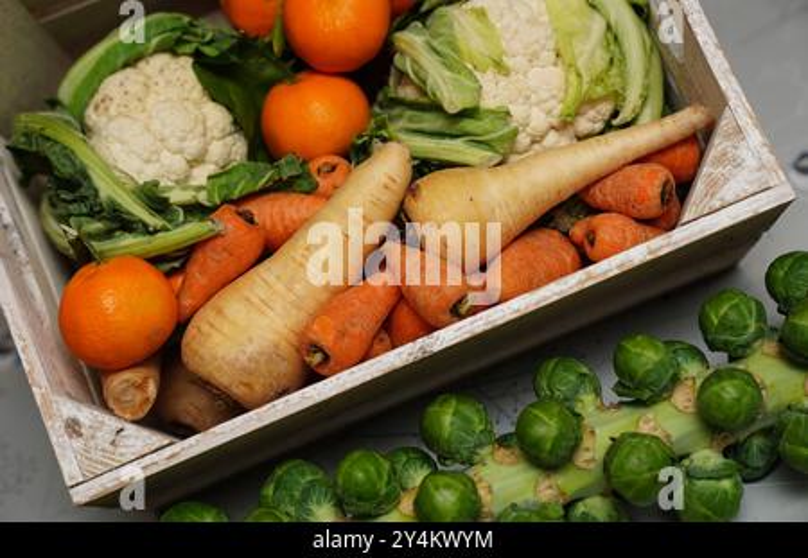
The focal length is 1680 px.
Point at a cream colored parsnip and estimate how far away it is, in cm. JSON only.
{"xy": [286, 295], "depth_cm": 105.7}
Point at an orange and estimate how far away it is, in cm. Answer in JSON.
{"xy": [117, 313], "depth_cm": 102.1}
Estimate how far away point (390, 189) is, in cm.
106.5
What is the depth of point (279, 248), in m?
1.100
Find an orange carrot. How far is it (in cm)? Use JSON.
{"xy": [219, 259], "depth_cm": 106.9}
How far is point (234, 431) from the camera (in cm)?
99.7
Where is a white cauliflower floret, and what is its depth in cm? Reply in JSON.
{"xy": [162, 124], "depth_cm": 111.4}
